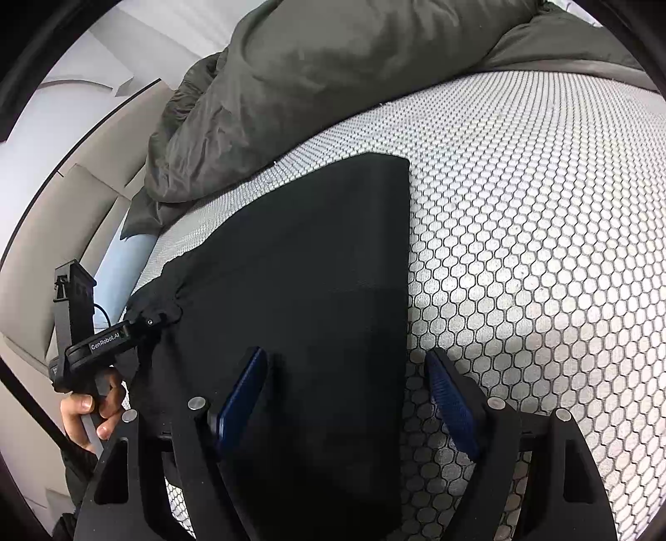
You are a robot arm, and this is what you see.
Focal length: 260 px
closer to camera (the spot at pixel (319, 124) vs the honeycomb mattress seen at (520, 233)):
the honeycomb mattress seen at (520, 233)
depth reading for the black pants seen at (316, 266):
0.16 metres
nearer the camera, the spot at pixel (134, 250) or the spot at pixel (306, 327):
the spot at pixel (306, 327)
